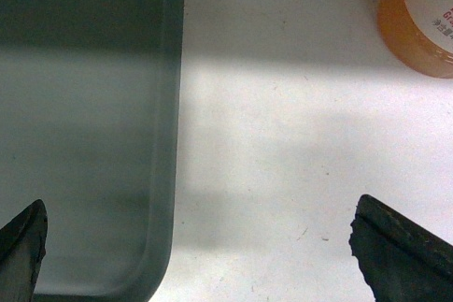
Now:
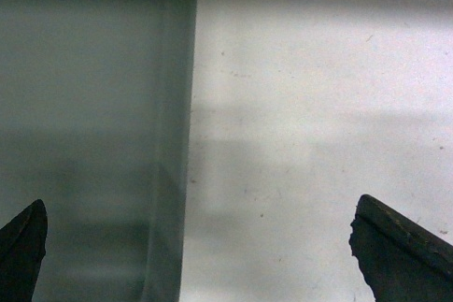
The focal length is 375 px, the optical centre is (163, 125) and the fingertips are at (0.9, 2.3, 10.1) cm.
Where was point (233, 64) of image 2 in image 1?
[210, 92]
